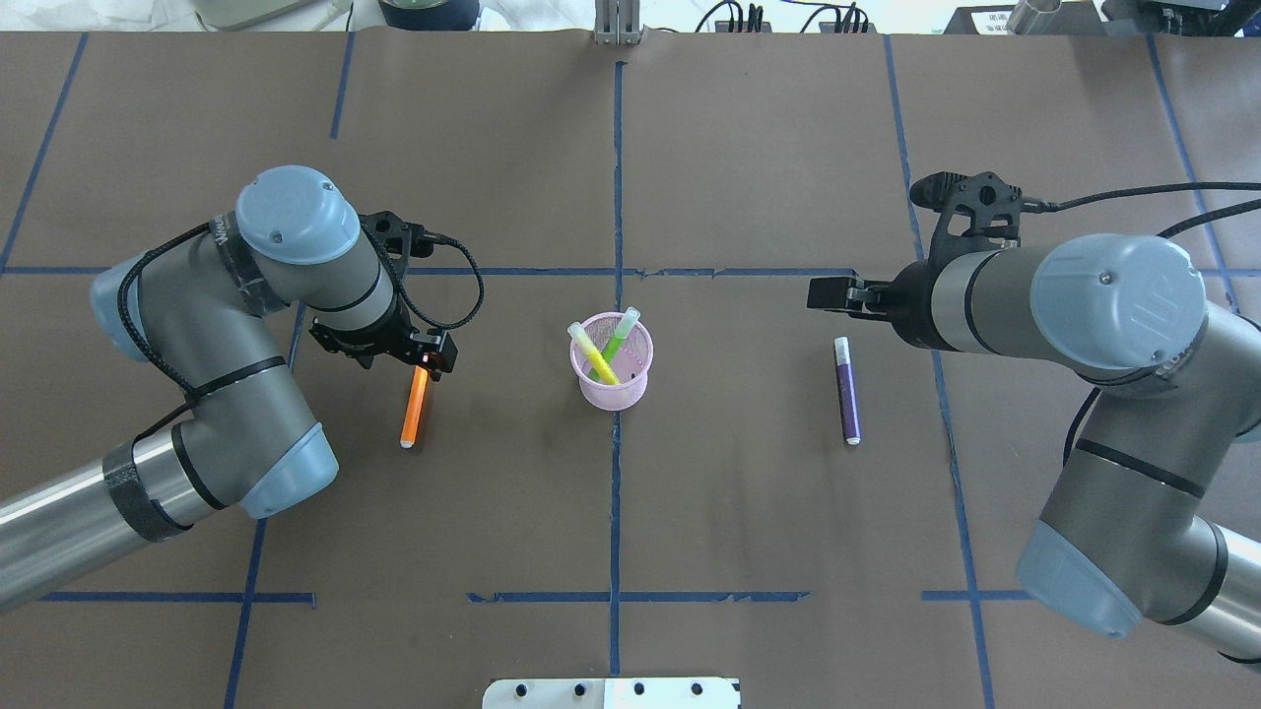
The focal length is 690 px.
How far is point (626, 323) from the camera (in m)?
0.766
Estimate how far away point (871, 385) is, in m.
0.848
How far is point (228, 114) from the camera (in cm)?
98.2
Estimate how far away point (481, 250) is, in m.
0.902
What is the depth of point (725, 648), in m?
0.738
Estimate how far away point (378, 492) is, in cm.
79.2
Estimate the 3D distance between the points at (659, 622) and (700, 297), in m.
0.394
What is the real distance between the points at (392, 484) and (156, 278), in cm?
36.7
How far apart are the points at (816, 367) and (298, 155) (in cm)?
75.7
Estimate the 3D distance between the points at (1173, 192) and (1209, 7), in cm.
48.1
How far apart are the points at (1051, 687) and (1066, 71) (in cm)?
85.2
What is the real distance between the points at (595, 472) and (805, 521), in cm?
24.7
